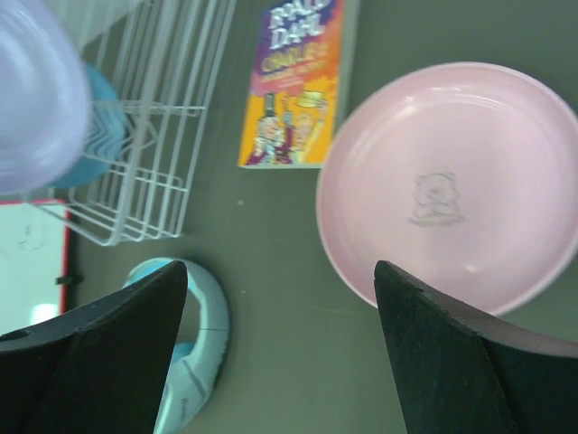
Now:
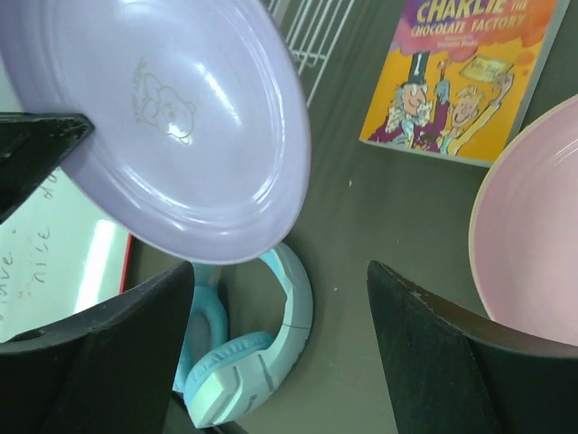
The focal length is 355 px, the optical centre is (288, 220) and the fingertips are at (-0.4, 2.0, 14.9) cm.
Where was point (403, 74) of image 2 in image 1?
[260, 111]
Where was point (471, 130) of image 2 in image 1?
[309, 143]
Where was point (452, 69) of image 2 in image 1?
[291, 102]
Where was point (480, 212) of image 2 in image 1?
[322, 202]
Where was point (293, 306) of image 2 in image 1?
[208, 311]
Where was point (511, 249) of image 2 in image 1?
[348, 225]
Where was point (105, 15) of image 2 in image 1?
out of view
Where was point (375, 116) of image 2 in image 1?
[246, 145]
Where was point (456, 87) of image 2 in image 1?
[296, 114]
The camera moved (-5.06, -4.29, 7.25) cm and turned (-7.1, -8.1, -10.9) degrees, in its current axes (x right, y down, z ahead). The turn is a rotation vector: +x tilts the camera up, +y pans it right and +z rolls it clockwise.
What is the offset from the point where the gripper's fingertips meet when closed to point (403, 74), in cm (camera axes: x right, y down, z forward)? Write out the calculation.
In image 1: (260, 111)
Lens distortion: small
Without the rotation = (260, 111) rotated by (7.1, 8.1, 10.9) degrees = (336, 62)
Shift in x = 336 - 403 = -67 px
Pixels from centre = 336 - 288 = 48 px
Depth = (focal length · move right - pixels from centre · move ahead) / shift = (355 · (-5.06) - 48 · 7.25) / (-67) = (-1796.3 - 348) / (-67) = -2144.3 / (-67) = 32.0 cm
Right of the camera = (x - centre x) · depth / focal length = (403 - 288) · 32.0 / 355 = 10.4 cm
Down from the camera = (y - centre y) · depth / focal length = (74 - 220) · 32.0 / 355 = -13.2 cm
From the fingertips = (right, down, depth) - fingertips = (10.4, -13.2, 32.0) - (-0.4, 2.0, 14.9) = (10.8, -15.2, 17.1) cm
If I closed now, would that point be between the fingertips? no
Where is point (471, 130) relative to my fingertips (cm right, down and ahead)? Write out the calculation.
In image 1: (309, 143)
Lens distortion: small
Without the rotation = (309, 143) rotated by (7.1, 8.1, 10.9) degrees = (381, 104)
Shift in x = 381 - 471 = -90 px
Pixels from centre = 381 - 288 = 93 px
Depth = (focal length · move right - pixels from centre · move ahead) / shift = (355 · (-5.06) - 93 · 7.25) / (-90) = (-1796.3 - 674.25) / (-90) = -2470.55 / (-90) = 27.5 cm
Right of the camera ≈ 14.4 cm
Down from the camera ≈ -7.0 cm
From the fingertips = (right, down, depth) - fingertips = (14.4, -7.0, 27.5) - (-0.4, 2.0, 14.9) = (14.8, -9.0, 12.6) cm
If I closed now, would that point be between the fingertips? no
